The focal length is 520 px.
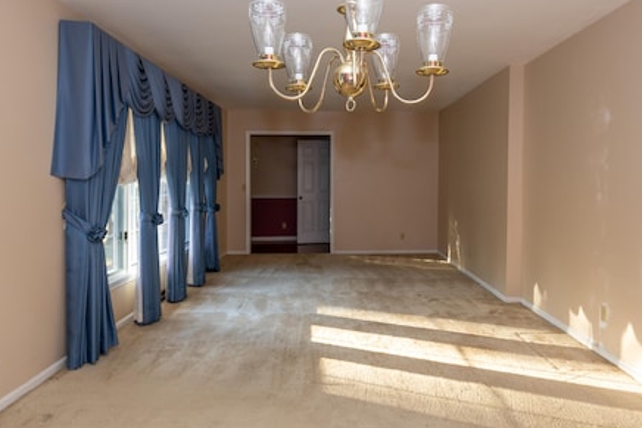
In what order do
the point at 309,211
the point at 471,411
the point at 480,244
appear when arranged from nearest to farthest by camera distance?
the point at 471,411, the point at 480,244, the point at 309,211

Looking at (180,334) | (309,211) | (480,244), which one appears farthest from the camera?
(309,211)

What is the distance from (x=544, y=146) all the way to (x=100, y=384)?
4061mm

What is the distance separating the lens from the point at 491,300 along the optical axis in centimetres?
553

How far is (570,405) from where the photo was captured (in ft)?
9.89

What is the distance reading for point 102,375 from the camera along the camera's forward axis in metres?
3.54

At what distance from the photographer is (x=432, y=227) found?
351 inches

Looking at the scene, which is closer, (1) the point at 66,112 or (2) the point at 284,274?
(1) the point at 66,112

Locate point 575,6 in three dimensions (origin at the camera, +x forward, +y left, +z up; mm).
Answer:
(3392, -1727, 1410)

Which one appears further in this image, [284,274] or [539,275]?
[284,274]

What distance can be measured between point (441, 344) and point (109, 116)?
9.85 feet

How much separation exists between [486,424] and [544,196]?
8.64ft

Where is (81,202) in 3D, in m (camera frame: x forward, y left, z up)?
(3.64, 1.63, 0.09)

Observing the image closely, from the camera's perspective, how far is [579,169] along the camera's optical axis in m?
4.07

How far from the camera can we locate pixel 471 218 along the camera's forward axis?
6763 mm

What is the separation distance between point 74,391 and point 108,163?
60.5 inches

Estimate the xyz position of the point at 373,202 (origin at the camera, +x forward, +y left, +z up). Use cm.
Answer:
(888, -90, 21)

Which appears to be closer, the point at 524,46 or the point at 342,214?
the point at 524,46

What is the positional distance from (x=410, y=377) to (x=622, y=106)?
2.32 m

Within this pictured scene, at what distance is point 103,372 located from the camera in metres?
3.59

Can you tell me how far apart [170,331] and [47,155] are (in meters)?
1.82

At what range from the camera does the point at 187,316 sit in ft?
16.3

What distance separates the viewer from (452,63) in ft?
16.8
